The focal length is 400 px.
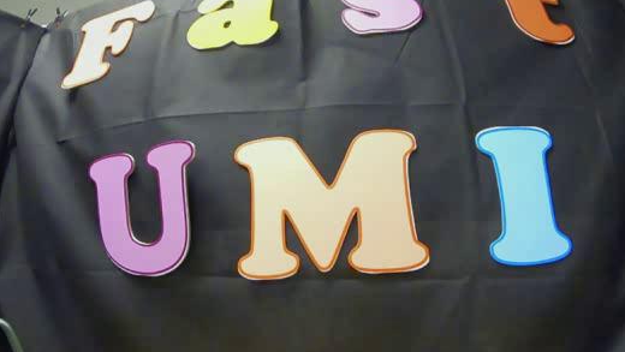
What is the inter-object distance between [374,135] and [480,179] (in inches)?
9.92

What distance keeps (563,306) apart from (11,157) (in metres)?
1.475

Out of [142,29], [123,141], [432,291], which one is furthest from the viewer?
[142,29]

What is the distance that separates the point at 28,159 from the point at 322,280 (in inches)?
35.21

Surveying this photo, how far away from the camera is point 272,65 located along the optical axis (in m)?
0.964

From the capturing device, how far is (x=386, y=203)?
0.767 m

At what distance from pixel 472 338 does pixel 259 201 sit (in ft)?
1.789

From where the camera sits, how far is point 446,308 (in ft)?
2.201

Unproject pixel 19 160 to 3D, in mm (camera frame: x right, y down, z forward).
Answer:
(-831, -109, 876)

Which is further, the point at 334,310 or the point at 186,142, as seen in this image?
the point at 186,142

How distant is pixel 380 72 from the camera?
36.16 inches

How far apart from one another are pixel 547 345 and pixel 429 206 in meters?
0.422

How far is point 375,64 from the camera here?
3.059 feet

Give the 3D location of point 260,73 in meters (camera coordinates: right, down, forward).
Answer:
(-0.128, -0.304, 0.955)

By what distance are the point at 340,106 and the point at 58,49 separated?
99.2 centimetres

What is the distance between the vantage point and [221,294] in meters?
0.743

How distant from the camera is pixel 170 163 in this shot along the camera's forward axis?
80.5 cm

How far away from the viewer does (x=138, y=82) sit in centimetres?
96.7

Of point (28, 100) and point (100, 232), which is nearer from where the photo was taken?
point (100, 232)

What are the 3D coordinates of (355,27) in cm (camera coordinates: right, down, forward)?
(12.1, -47.7, 99.2)

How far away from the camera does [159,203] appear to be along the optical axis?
80.1cm

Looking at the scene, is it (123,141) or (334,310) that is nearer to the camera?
(334,310)

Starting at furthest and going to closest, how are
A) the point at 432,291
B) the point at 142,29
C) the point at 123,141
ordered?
the point at 142,29 → the point at 123,141 → the point at 432,291
